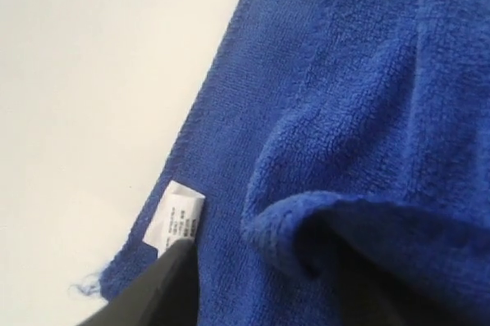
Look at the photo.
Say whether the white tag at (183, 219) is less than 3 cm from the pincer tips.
No
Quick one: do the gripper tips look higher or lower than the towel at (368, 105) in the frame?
In the frame, the gripper tips appear lower than the towel at (368, 105).
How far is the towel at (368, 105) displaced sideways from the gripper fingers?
The left/right gap between the gripper fingers and the towel at (368, 105) measures 0.030 m to the right.
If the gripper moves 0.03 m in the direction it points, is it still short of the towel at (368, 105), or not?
No
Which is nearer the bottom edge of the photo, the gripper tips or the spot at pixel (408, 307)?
The spot at pixel (408, 307) is closer to the bottom edge than the gripper tips.
